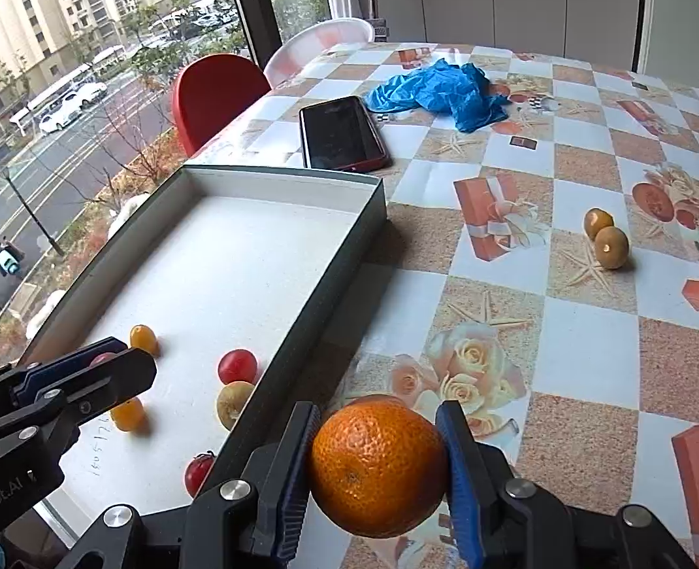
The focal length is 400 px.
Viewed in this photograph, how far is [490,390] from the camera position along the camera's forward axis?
0.196 m

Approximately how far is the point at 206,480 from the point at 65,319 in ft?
0.693

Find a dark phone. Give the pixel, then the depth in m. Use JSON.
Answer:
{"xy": [343, 133], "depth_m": 0.389}

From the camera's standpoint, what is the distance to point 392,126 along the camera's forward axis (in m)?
0.399

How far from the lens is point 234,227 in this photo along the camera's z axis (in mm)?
325

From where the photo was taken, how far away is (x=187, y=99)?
87.4 centimetres

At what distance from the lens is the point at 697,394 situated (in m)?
0.160

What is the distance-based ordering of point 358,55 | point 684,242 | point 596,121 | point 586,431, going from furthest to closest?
1. point 358,55
2. point 596,121
3. point 684,242
4. point 586,431

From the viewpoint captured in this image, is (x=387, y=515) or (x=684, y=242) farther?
(x=684, y=242)

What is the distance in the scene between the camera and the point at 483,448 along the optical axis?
0.091m

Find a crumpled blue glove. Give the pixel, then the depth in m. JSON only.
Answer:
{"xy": [441, 89], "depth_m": 0.390}

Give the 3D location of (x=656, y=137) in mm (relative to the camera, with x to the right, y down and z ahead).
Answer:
(336, -173, 330)

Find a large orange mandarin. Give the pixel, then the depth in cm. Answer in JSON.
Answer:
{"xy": [379, 466], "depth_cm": 8.6}

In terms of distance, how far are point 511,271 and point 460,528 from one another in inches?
7.85

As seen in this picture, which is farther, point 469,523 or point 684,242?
point 684,242

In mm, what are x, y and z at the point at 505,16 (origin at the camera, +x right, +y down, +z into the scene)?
(584, -1065, 1230)

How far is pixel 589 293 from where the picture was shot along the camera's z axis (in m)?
0.221

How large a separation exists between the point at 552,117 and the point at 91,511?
1.751 ft

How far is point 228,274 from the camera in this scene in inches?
11.28

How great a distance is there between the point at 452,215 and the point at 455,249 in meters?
0.036
